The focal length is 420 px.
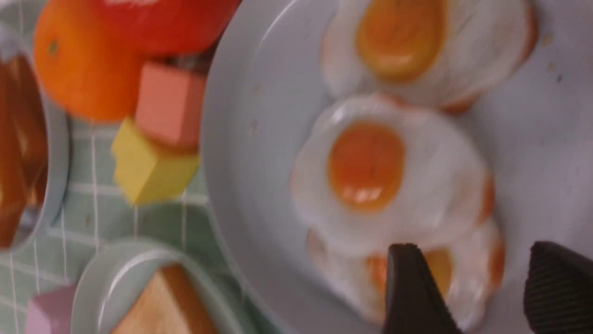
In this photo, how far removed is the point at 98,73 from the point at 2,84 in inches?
5.78

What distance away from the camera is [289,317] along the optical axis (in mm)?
211

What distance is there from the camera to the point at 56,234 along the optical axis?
35.7cm

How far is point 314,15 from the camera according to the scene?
20.8 cm

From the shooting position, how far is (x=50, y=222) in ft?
1.126

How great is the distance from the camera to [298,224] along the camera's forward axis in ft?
0.739

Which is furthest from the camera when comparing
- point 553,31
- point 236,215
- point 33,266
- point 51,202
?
point 33,266

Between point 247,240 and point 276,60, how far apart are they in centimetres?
9.9

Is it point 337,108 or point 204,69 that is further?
point 204,69

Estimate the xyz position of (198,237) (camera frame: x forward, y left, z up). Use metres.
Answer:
(0.266, 0.068, -0.040)

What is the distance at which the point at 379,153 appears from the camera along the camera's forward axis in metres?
0.176

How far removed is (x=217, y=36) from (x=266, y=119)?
49mm

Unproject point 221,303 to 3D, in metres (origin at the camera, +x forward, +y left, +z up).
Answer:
(0.237, 0.047, -0.072)

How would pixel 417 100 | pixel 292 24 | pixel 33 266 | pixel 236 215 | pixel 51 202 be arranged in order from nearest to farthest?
pixel 417 100, pixel 292 24, pixel 236 215, pixel 51 202, pixel 33 266

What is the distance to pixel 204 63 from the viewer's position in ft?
0.799

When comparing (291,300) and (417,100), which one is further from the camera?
(291,300)

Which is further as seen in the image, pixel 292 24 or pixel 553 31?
pixel 292 24

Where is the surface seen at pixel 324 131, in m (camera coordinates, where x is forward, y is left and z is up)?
(0.197, -0.009, 0.020)

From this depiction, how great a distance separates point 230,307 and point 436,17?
0.589 ft

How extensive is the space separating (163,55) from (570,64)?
197 millimetres

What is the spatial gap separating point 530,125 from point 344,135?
7.4 centimetres

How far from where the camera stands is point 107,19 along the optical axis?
0.650 ft

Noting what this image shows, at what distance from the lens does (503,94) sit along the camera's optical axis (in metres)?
0.168
